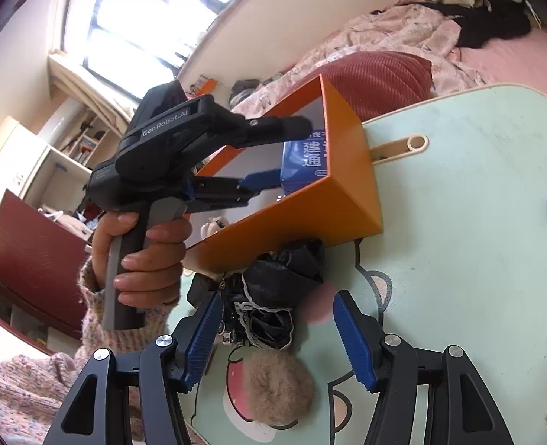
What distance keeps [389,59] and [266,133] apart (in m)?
0.246

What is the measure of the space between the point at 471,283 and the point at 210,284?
0.252 m

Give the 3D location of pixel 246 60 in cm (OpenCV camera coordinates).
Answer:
(-17.5, -103.5, 119.1)

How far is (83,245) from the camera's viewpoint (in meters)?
1.262

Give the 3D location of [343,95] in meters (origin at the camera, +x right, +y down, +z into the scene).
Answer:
(0.081, -0.150, 0.232)

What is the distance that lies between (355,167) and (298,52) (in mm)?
1334

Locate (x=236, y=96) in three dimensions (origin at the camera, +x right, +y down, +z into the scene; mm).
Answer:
(-240, -822, 1325)

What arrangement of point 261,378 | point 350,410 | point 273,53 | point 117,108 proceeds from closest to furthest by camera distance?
point 350,410, point 261,378, point 273,53, point 117,108

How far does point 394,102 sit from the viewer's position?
198mm

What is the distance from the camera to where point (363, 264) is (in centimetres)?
15.7

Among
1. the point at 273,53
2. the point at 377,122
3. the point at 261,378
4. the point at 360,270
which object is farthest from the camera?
the point at 273,53

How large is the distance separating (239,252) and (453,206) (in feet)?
0.600

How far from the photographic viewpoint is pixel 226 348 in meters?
0.220

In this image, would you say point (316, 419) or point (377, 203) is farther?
point (377, 203)

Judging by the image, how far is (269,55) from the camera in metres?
1.127

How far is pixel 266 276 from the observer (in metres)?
0.153

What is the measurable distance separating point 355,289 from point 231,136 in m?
0.134

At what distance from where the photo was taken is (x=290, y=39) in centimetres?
100.2

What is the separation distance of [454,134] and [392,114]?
81 millimetres

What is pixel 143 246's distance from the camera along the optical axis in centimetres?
14.9

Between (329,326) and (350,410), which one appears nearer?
(350,410)

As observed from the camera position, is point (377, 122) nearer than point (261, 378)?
No

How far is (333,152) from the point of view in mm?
132
